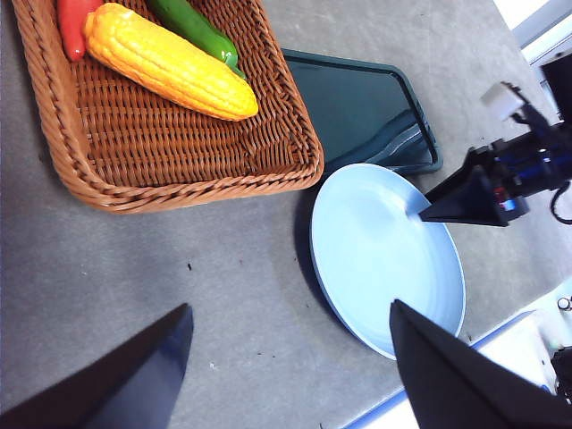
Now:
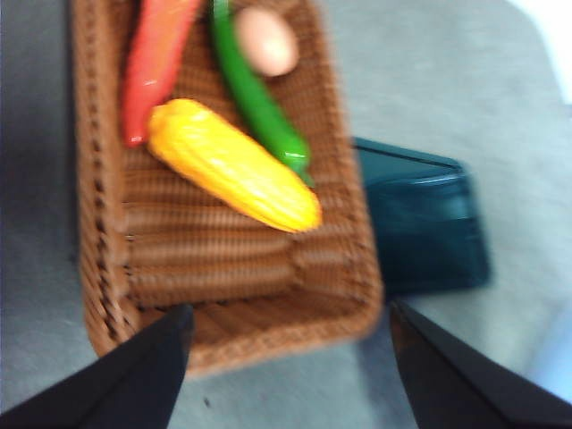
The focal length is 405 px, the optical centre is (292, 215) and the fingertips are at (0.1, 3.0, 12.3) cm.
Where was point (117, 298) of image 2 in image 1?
[81, 151]
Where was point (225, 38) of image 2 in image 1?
out of view
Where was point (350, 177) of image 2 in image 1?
[281, 64]
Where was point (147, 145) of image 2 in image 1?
[87, 50]
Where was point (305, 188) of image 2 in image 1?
[240, 78]
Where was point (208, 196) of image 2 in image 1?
[155, 97]
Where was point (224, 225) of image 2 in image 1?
[176, 124]
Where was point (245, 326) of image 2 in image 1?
[203, 181]
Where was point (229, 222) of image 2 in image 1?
[180, 121]
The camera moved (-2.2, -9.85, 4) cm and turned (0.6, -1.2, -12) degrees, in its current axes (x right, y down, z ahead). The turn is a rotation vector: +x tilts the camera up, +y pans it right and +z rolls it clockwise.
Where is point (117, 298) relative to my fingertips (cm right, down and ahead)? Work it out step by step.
Same point in image 1: (81, 151)
Lens distortion: small
With the camera's turn undone = (81, 151) rotated by (-0.6, 1.2, 12) degrees = (109, 115)
Shift in y = 115 - 298 = -183 px
Pixels from centre = 115 - 215 = -100 px
Depth = (focal length * move down - pixels from centre * move ahead) / shift = (405 * (-9.85) - (-100) * 4) / (-183) = (-3989.25 - (-400)) / (-183) = -3589.25 / (-183) = 19.6 cm
Right of the camera = (x - centre x) * depth / focal length = (117 - 292) * 19.6 / 405 = -8.5 cm
Down from the camera = (y - centre y) * depth / focal length = (298 - 215) * 19.6 / 405 = 4.0 cm
Offset = (right, down, depth) - fingertips = (-8.5, 4.0, 19.6) - (0.1, 3.0, 12.3) = (-8.6, 1.0, 7.3) cm
Would closing now pinch that exact spot? no
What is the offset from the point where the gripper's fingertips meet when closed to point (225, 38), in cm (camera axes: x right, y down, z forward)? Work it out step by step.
Same point in image 1: out of view, so can't triangulate
Depth by eye: about 31.9 cm
Right of the camera: about -5.2 cm
Down from the camera: about -13.8 cm
Offset = (right, down, depth) - fingertips = (-5.2, -13.8, 31.9) - (0.1, 3.0, 12.3) = (-5.3, -16.8, 19.6) cm
Would closing now pinch that exact spot? no
